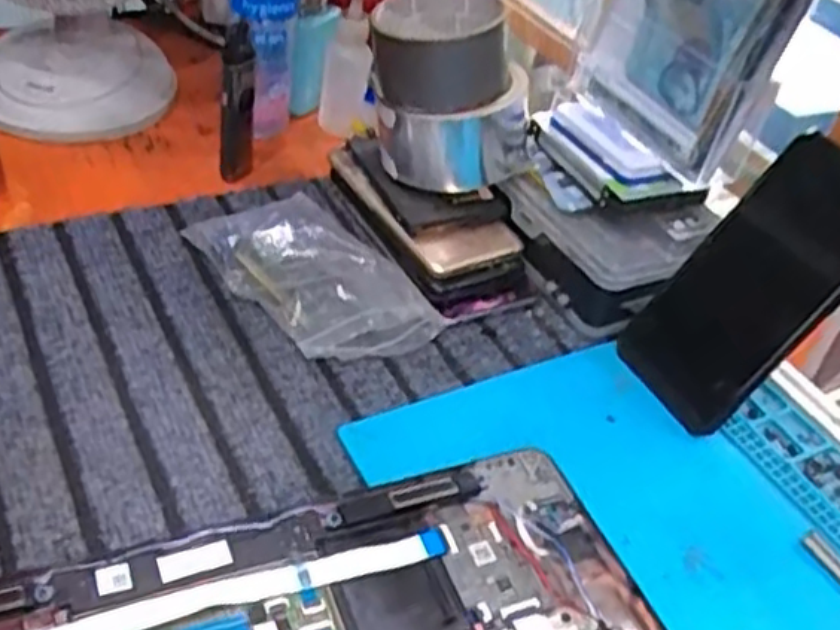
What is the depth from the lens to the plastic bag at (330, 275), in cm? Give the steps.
Edge pixels: (181, 234), (447, 324)
True size across the view ≈ 16.3 cm
Size in pixels = √((447 − 181)² + (324 − 234)²) = 281 px
Focal length ≈ 900 px
Distance from the camera = focal length × true size ÷ size in pixels = 900 × 16.3 ÷ 281 = 52.2 cm
